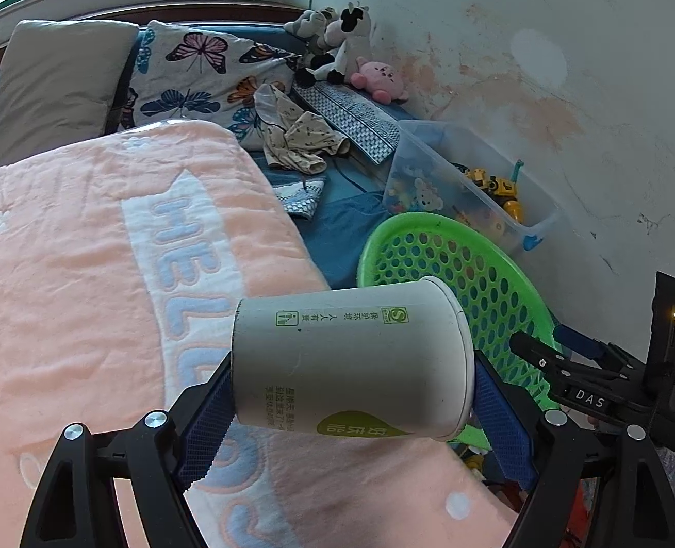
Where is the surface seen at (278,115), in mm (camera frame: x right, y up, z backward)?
(-195, 505, -917)

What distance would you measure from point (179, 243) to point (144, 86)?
87.0 centimetres

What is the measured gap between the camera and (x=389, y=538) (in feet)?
0.487

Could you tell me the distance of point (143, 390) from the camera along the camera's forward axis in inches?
6.79

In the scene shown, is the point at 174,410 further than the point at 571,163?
No

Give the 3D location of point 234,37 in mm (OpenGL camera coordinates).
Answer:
(-366, 808, -825)

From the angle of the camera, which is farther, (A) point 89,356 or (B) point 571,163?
(B) point 571,163

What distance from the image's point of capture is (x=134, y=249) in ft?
0.784

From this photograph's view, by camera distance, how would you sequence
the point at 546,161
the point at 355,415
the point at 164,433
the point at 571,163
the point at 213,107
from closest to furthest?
the point at 164,433, the point at 355,415, the point at 571,163, the point at 546,161, the point at 213,107

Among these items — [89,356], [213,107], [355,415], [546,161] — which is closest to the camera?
[355,415]

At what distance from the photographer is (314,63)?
3.390 ft

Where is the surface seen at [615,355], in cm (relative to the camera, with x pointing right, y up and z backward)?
(24.9, -7.5, -19.7)

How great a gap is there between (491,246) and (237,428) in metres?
0.354

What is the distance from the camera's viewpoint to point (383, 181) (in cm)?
91.9

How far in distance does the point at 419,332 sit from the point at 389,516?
149 millimetres

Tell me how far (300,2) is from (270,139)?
100.3 cm

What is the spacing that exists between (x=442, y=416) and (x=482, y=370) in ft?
0.068

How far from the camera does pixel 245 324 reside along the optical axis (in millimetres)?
110

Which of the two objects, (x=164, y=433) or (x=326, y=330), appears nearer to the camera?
(x=164, y=433)

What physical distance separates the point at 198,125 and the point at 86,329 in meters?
0.319

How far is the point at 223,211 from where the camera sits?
0.293m

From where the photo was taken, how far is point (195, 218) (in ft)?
0.921

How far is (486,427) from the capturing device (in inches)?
3.50
